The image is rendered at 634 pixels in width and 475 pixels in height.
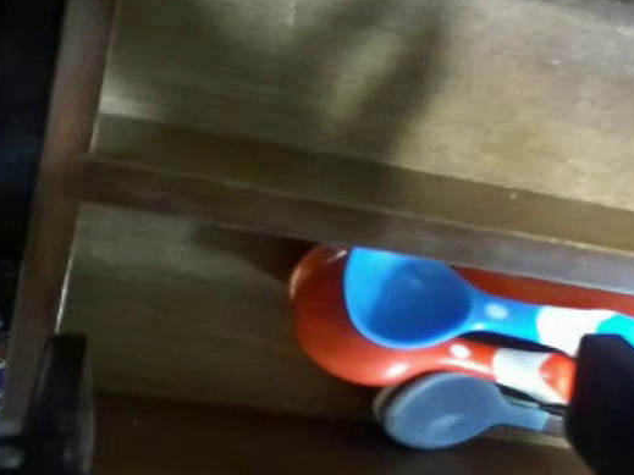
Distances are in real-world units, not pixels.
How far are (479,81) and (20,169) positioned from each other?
109mm

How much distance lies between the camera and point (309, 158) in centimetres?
21.0

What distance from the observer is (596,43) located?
0.223 metres

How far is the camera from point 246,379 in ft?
0.757

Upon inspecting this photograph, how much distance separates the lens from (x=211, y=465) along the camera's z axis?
0.205 m

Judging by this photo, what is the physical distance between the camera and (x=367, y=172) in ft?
0.692

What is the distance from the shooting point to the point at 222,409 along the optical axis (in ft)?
0.753

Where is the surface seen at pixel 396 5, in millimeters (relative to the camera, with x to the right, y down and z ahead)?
(17, -52, 208)

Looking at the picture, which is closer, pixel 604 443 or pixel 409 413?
pixel 604 443

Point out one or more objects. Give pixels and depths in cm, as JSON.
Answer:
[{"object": "smaller grey-blue spoon", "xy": [444, 408], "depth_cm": 23.1}, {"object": "blue spoon", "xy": [411, 300], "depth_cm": 20.9}, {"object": "wooden tray", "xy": [235, 195], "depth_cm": 17.0}]

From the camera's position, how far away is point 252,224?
17.2cm

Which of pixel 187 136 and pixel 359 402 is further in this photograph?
pixel 359 402

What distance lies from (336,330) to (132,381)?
0.181 ft

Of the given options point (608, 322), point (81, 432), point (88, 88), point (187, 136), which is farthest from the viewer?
point (608, 322)

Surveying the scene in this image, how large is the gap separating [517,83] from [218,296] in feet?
0.284

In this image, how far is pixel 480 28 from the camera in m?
0.215

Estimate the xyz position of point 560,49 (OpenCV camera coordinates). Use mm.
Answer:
(55, -44, 221)
